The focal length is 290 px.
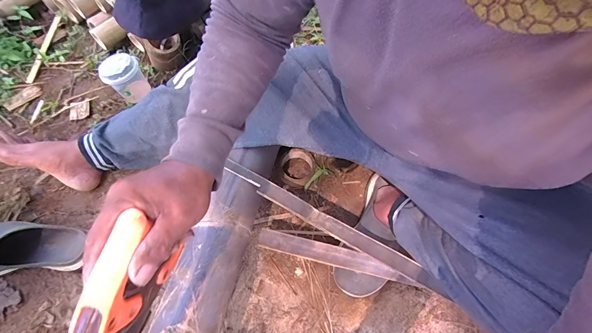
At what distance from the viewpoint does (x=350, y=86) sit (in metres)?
0.331

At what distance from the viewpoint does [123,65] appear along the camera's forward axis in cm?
66.8

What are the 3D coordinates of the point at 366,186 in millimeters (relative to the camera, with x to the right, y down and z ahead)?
(161, 46, 666)

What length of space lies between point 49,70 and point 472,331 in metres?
1.194

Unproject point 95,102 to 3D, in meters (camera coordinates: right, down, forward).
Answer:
(-0.526, -0.169, 0.768)

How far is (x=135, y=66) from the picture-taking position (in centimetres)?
67.6

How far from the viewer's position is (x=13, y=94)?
76.9cm

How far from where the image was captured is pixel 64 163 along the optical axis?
0.608 m

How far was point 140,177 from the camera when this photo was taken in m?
0.255

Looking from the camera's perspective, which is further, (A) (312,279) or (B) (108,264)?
(A) (312,279)

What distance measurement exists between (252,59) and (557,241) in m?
0.351

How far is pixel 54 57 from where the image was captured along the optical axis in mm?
809

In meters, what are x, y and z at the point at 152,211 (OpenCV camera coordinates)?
(-0.124, 0.039, 0.254)

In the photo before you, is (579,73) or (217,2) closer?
(579,73)

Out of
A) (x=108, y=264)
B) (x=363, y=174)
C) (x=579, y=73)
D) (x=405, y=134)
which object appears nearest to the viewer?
(x=579, y=73)

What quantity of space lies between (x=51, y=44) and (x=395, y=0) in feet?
3.279

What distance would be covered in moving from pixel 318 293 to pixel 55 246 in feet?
1.742

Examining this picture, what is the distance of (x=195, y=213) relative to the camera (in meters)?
0.266

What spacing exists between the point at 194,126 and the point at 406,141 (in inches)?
8.89

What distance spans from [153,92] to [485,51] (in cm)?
55.4

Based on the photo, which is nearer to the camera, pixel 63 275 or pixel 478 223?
pixel 478 223

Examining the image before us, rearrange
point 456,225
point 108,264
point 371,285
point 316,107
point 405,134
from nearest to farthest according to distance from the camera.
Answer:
point 108,264
point 405,134
point 456,225
point 316,107
point 371,285

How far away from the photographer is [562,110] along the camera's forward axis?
0.532 ft
